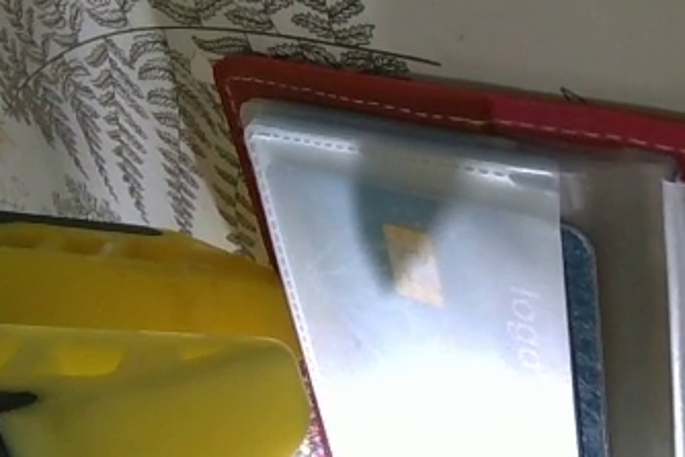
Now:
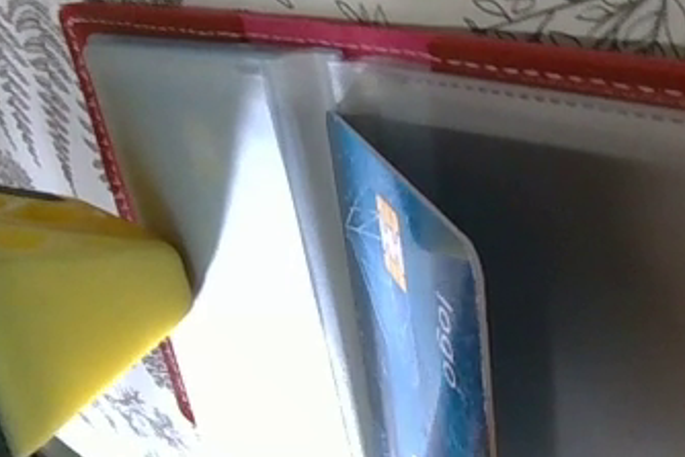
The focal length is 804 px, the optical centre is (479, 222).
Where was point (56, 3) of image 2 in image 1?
[204, 56]
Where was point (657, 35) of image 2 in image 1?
out of view
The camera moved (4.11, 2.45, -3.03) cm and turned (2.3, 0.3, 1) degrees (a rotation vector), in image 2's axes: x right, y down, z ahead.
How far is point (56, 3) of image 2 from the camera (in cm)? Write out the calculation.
Match in image 1: (204, 56)
Lens distortion: small
With the camera's turn undone = (204, 56) rotated by (-2.3, -0.3, -1) degrees = (199, 94)
Shift in x = 199 - 56 = 143 px
Pixels from centre = 199 - 479 = -280 px
Depth = (focal length * move right - pixels from centre * move ahead) / shift = (804 * 4.11 - (-280) * (-3.03)) / 143 = (3304.44 - 848.4) / 143 = 2456.04 / 143 = 17.2 cm
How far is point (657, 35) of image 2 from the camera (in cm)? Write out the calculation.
Match in image 1: out of view, so can't triangulate
Estimated depth ~ 8.5 cm
